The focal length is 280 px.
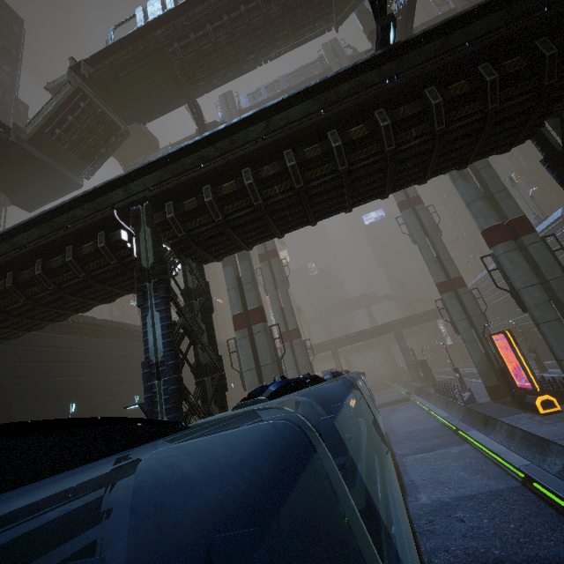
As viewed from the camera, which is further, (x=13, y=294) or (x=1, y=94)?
(x=1, y=94)

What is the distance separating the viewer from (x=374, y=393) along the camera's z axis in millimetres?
65812

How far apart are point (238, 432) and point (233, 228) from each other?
7413 mm

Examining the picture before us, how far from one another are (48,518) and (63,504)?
74 centimetres

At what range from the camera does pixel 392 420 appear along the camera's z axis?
102 feet

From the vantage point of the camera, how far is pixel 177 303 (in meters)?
8.98

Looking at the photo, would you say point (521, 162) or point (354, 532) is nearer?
point (354, 532)

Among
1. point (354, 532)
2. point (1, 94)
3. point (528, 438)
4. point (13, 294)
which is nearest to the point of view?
point (354, 532)

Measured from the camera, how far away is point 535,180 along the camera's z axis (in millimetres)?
51750

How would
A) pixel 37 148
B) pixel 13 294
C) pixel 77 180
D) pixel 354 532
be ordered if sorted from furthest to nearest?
pixel 77 180
pixel 37 148
pixel 13 294
pixel 354 532

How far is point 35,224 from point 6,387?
11250 mm

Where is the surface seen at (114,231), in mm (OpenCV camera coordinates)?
(-5725, -1728, 9617)

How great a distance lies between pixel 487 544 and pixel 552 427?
838cm

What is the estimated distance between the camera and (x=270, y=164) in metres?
8.33

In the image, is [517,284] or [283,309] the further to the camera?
[283,309]

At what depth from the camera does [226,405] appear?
9773 millimetres

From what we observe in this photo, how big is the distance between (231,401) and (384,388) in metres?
49.6

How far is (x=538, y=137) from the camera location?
366 inches

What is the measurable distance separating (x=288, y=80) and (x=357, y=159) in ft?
144

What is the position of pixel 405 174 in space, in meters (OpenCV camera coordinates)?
(3.93, -3.43, 8.96)

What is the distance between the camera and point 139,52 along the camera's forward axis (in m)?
20.0

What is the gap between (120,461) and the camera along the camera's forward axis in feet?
64.5

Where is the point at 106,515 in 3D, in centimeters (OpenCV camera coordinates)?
(-1110, 1477, 1780)
